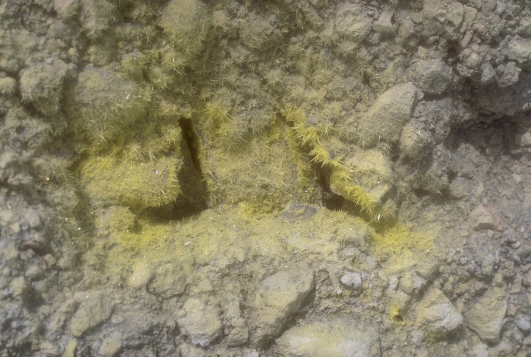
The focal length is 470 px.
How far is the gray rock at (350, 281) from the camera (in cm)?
42.5
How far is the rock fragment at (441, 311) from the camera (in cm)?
44.4
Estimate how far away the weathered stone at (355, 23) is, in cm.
42.2
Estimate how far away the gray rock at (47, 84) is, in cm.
36.9
